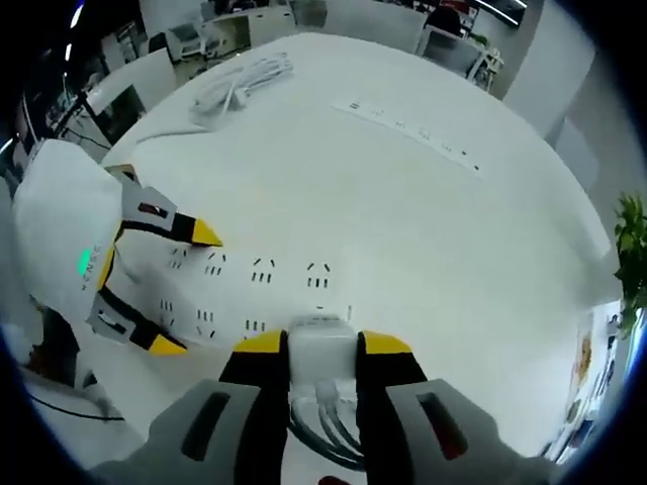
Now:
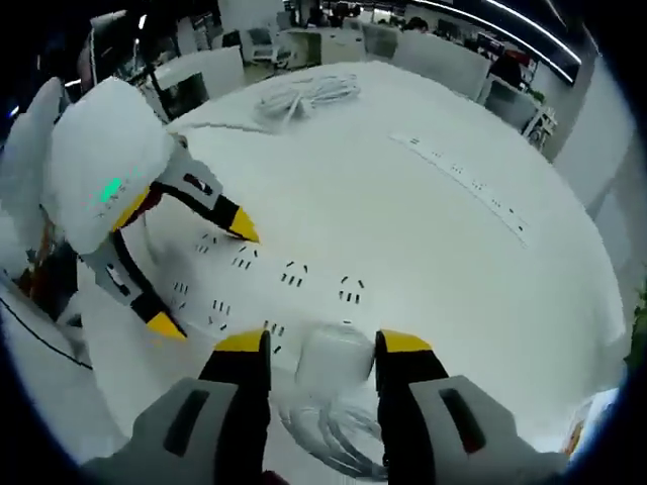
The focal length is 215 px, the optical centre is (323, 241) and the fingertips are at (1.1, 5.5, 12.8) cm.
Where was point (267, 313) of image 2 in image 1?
[247, 313]
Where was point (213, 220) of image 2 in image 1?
[176, 238]
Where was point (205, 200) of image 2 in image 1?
[163, 223]
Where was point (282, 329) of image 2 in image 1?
[263, 325]
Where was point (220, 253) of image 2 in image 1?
[192, 264]
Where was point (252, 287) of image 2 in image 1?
[228, 291]
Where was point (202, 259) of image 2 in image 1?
[178, 274]
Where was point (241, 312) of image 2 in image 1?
[223, 317]
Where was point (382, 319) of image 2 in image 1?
[352, 299]
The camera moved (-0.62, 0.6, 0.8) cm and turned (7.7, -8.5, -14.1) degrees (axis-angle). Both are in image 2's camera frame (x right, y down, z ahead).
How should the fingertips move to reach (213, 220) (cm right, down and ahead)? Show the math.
Match in image 1: (176, 238)
Lens distortion: too large to triangulate
Depth ≈ 15.6 cm
Right of the camera ≈ -8.8 cm
Down from the camera ≈ -1.7 cm
Offset = (right, down, depth) − fingertips = (-8.8, -1.7, 15.6) − (1.1, 5.5, 12.8) = (-9.9, -7.2, 2.8) cm
Between the fingers? no
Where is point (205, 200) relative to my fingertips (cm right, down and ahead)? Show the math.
Match in image 1: (163, 223)
Lens distortion: too large to triangulate
Depth ≈ 13.9 cm
Right of the camera ≈ -8.7 cm
Down from the camera ≈ -3.0 cm
Offset = (right, down, depth) − fingertips = (-8.7, -3.0, 13.9) − (1.1, 5.5, 12.8) = (-9.8, -8.5, 1.1) cm
Between the fingers? no
